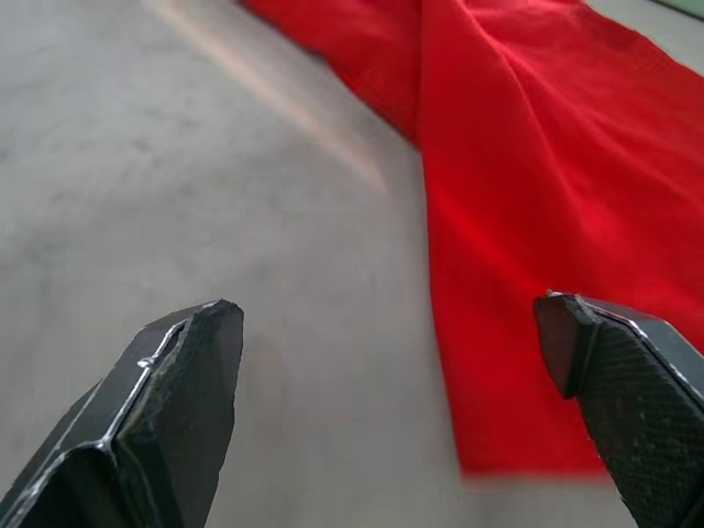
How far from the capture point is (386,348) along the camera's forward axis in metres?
0.118

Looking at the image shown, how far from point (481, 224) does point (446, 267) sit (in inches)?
0.72

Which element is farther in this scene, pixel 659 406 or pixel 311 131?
pixel 311 131

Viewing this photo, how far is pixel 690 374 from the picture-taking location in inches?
2.41

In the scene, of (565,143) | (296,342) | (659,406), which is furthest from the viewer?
(565,143)

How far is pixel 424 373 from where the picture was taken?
0.115 metres

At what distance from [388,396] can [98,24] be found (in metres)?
0.193

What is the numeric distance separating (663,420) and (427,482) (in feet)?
0.180

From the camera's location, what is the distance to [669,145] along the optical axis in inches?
6.54

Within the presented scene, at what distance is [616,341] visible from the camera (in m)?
0.072

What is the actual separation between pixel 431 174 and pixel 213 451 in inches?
4.11

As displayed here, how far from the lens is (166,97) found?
163mm

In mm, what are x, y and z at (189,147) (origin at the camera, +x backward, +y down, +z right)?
(-150, -39, -56)

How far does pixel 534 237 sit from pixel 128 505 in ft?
0.391

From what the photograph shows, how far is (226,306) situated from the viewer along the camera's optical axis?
9.3cm

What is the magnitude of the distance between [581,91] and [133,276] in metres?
0.189

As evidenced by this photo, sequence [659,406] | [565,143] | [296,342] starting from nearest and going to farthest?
[659,406]
[296,342]
[565,143]

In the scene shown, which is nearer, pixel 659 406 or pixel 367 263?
pixel 659 406

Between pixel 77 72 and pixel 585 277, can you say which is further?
pixel 77 72

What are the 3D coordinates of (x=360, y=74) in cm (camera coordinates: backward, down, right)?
(-17.9, -7.8, 0.4)

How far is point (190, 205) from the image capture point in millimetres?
137

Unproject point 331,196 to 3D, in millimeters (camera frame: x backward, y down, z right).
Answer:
(-147, -22, -7)

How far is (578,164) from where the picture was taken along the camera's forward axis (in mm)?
156
